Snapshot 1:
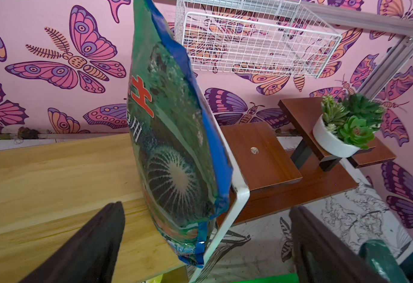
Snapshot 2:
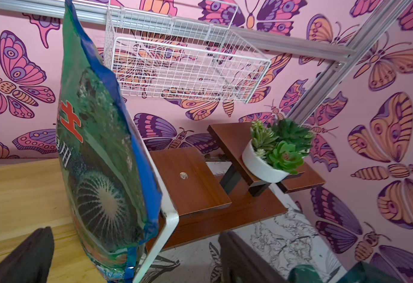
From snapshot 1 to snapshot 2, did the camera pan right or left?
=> Right
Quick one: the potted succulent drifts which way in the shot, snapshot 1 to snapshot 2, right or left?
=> Left
